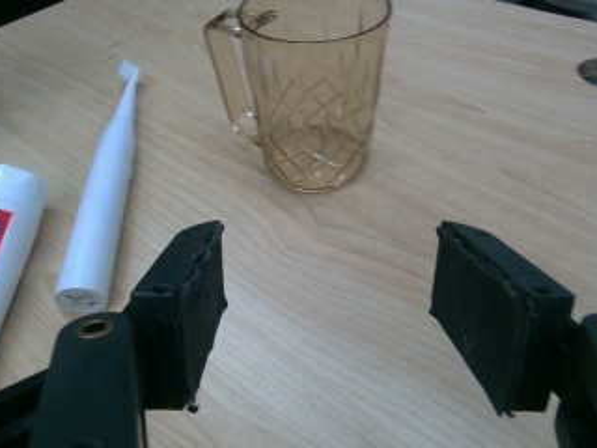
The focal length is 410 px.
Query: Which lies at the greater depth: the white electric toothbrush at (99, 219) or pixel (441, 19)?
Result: pixel (441, 19)
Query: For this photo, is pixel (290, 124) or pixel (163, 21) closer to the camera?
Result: pixel (290, 124)
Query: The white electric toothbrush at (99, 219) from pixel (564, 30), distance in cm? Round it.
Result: 42 centimetres
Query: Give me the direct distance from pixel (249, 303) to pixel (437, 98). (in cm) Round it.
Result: 22 centimetres
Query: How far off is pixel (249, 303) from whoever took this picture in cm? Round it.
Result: 21 centimetres
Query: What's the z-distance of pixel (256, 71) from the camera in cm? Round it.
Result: 21 centimetres
